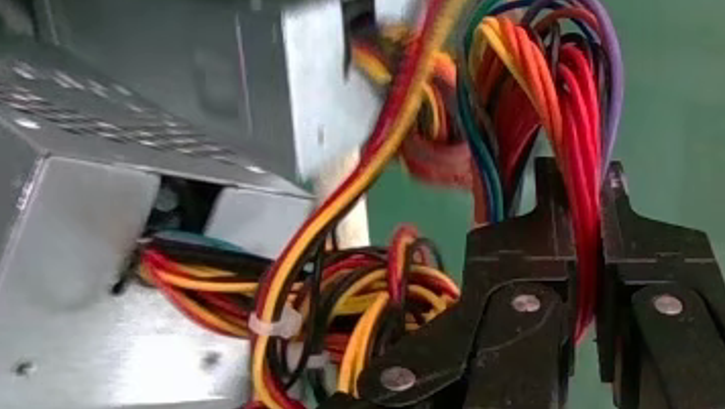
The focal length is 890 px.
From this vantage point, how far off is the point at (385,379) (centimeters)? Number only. 10.5
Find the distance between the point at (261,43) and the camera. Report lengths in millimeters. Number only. 308
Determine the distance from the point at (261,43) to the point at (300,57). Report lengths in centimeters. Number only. 1.3
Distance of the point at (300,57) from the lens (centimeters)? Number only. 31.0
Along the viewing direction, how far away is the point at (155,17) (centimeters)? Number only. 33.3
